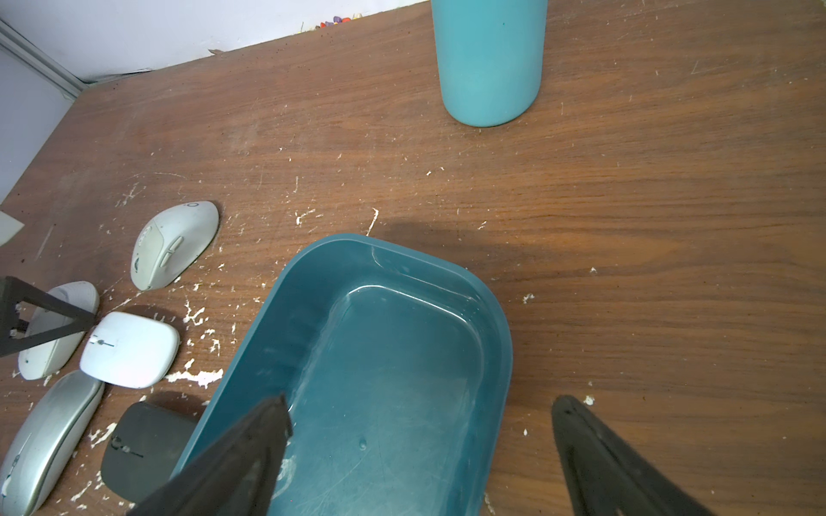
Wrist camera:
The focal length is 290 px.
Query: How far should you strafe to line up with the white mouse at (179, 233)?
Result: Left 247 mm
Query: How far should you strafe to line up with the grey mouse at (81, 389)?
Result: Left 311 mm
Query: tcp to the white mouse at (179, 233) along the approach axis, how far
Result: 211 mm
